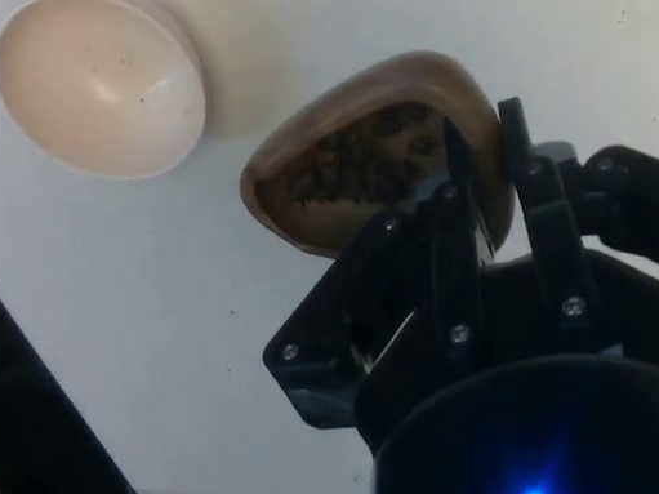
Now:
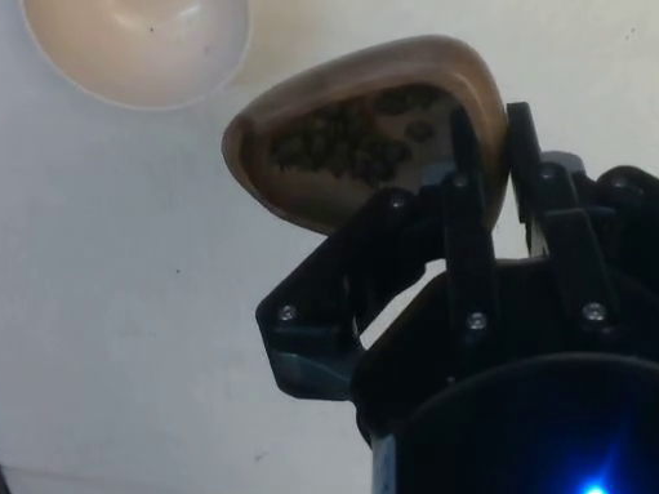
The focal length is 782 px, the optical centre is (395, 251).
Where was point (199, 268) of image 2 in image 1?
[249, 308]
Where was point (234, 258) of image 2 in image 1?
[277, 295]
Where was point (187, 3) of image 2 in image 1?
[164, 70]
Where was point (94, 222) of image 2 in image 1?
[148, 276]
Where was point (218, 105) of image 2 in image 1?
[221, 157]
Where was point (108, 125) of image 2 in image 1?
[134, 190]
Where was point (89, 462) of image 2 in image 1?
[206, 486]
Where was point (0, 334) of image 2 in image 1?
[101, 380]
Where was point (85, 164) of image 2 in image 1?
[125, 226]
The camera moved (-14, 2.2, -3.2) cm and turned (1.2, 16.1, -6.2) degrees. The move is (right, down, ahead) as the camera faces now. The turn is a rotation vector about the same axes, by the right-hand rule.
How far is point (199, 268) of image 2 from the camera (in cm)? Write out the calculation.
Same point in image 1: (249, 308)
Lens distortion: small
Without the rotation = (249, 308) rotated by (-1.2, -16.1, 6.2) degrees = (-5, 301)
Parallax in x = -5 - 199 = -204 px
Pixels from centre = -5 - 395 = -400 px
Depth = (focal length * move right - pixels from centre * move ahead) / parallax = (782 * (-14) - (-400) * (-3.2)) / (-204) = (-10948 - 1280) / (-204) = -12228 / (-204) = 59.9 cm
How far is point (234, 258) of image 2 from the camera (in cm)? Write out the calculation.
Same point in image 1: (277, 295)
Lens distortion: small
Without the rotation = (277, 295) rotated by (-1.2, -16.1, 6.2) degrees = (30, 289)
Parallax in x = 30 - 234 = -204 px
Pixels from centre = 30 - 395 = -365 px
Depth = (focal length * move right - pixels from centre * move ahead) / parallax = (782 * (-14) - (-365) * (-3.2)) / (-204) = (-10948 - 1168) / (-204) = -12116 / (-204) = 59.4 cm
